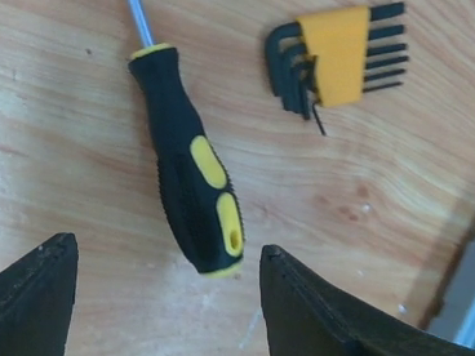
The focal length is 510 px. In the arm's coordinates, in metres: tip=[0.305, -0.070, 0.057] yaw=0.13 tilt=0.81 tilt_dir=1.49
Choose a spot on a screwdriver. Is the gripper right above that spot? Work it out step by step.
Screwdriver: pixel (200, 201)
Where the gripper would land: (143, 228)
Error right in the image ≈ 0.016 m
Error up in the image ≈ 0.012 m
Image right, in the arm's axes = (cos(yaw), sin(yaw)) = (cos(0.13), sin(0.13)) = (0.992, 0.130)
Image up, in the arm's axes = (-sin(yaw), cos(yaw)) = (-0.130, 0.992)
Move = error right · image right + error up · image up = 0.016 · (0.992, 0.130) + 0.012 · (-0.130, 0.992) = (0.014, 0.014) m
Target = tip + move = (0.305, -0.070) + (0.014, 0.014) = (0.319, -0.056) m
Distance to move = √(0.014² + 0.014²) = 0.01980 m
Lined up (within 0.02 m)? 0.01980 < 0.02, so yes
